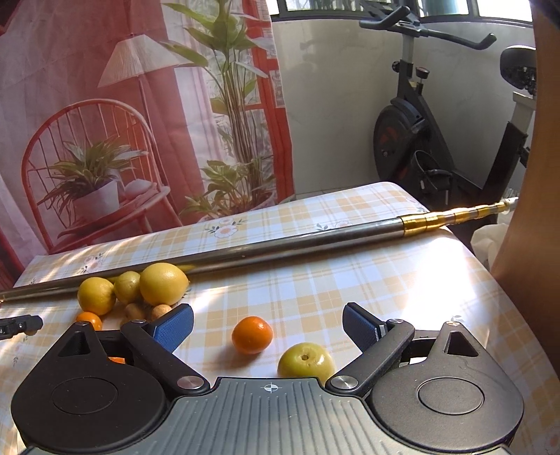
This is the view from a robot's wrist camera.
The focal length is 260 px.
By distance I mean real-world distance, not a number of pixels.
I'd like to know the distance between the point at (373,357) and the point at (55,207). Answer: 78.4 centimetres
Which is the more faraway one, the point at (55,207) or the point at (198,118)? Answer: The point at (198,118)
Let me know the depth of the point at (373,357). Answer: 6.8 centimetres
Quick one: the point at (346,91) or the point at (131,111), which is farther out from the camera? Answer: The point at (346,91)
How much distance separates the camera from the point at (329,358)? Answer: 19.3 centimetres
What's the distance between the point at (346,91) and the point at (329,358)? Answer: 133.1 centimetres
